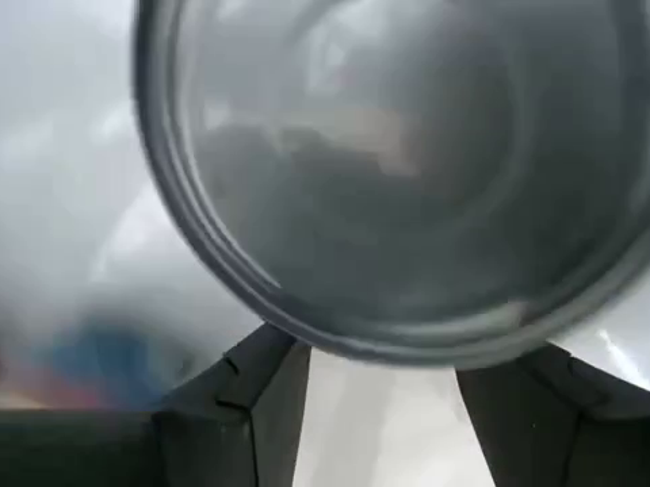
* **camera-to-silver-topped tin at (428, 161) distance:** 4 in
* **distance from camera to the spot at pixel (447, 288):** 4 in
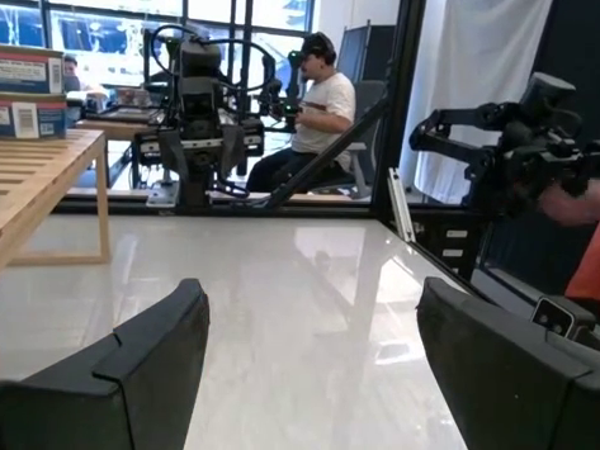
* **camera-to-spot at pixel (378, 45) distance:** 115 in
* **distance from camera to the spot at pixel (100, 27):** 116 in
